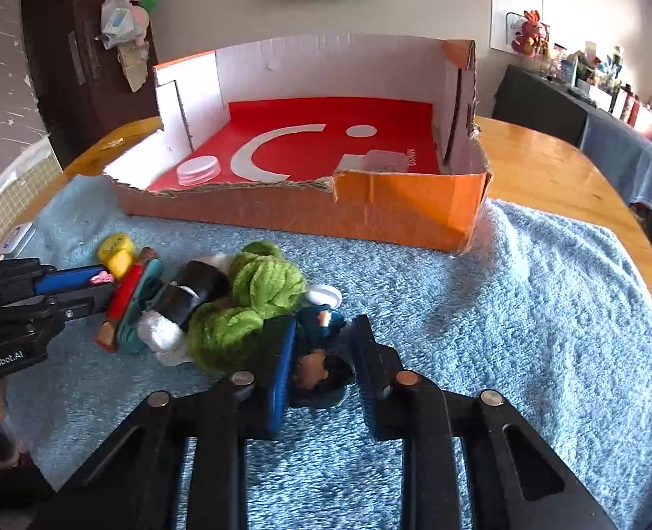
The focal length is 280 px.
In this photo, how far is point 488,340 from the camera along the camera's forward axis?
0.373 ft

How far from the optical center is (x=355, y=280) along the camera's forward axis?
14.6 cm

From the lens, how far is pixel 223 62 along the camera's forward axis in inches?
10.42

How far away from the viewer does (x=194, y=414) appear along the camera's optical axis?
66 mm

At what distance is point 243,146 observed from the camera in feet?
0.872

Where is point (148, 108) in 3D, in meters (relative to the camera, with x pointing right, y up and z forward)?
(-0.919, 0.799, 1.069)

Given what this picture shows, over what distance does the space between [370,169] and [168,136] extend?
8.26 inches

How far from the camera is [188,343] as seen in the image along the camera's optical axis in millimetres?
104

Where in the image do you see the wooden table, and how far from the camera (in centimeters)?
(552, 181), 21.7 centimeters

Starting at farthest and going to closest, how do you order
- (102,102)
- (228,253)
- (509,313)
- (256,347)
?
(102,102) → (228,253) → (509,313) → (256,347)

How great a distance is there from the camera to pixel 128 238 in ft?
0.551

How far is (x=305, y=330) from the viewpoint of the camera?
113mm

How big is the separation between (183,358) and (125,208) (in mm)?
171

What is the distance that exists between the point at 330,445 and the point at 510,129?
43.6 cm

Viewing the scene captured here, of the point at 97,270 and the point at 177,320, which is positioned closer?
the point at 177,320

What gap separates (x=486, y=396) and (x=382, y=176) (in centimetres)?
9.2

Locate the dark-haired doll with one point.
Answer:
[322, 372]

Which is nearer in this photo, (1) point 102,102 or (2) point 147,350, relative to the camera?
(2) point 147,350

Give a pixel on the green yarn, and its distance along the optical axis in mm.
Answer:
[252, 304], 112 mm

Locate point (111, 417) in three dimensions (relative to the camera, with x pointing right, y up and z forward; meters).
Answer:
(-0.107, -0.079, 0.095)
